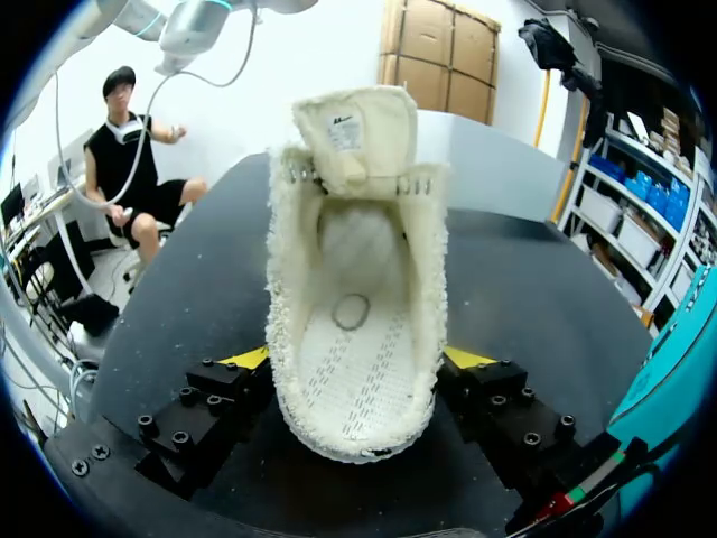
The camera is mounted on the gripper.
What's the depth of the surface at <188, 114> in this frame (cm)? Format: JSON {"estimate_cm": 102.2}
What is the distance between the camera and the surface at <424, 70> (cm)? Format: JSON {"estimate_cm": 100.4}
In three-dimensional space, how far apart are the surface at <191, 342> and the surface at <424, 70> (cm)? Format: JSON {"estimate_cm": 157.0}
